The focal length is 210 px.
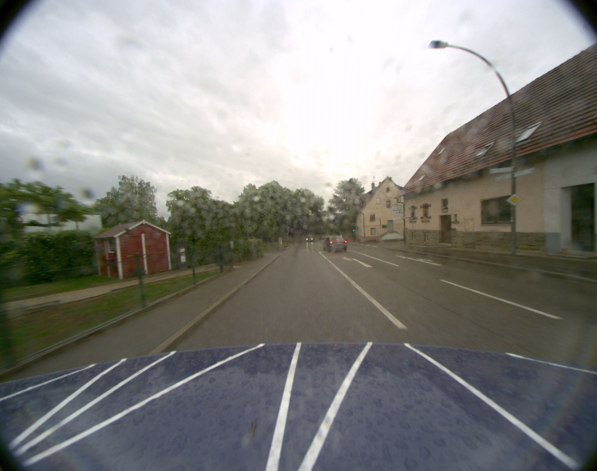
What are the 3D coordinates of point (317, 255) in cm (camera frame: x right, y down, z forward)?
(146, 143, 1731)

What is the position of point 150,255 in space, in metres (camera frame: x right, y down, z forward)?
(-6.26, 0.74, 8.82)

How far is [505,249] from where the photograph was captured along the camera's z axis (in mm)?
11296

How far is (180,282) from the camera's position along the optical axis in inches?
300

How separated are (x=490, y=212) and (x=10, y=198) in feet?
69.2

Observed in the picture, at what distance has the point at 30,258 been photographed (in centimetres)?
793

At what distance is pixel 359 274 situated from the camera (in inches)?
343

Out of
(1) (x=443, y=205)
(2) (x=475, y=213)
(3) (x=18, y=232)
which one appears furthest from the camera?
(1) (x=443, y=205)

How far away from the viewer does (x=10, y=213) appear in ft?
12.8

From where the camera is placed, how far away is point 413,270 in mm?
9277

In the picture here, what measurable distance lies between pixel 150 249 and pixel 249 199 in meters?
27.8

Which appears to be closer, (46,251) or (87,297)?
(87,297)

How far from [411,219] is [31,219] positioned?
23296 millimetres

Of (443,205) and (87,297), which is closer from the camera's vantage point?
(87,297)

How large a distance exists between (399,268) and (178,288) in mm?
9102

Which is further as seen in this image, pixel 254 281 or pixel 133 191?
pixel 133 191

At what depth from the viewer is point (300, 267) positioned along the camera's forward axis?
11.0 meters

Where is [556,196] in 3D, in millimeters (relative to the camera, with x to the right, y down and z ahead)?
(10892, -1735, 8905)

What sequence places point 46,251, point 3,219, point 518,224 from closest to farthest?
point 3,219 → point 46,251 → point 518,224

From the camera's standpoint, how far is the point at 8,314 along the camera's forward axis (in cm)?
513

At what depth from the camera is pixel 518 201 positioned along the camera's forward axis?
9529 mm

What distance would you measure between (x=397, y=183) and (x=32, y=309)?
130ft

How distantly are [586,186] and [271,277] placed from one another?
41.4ft
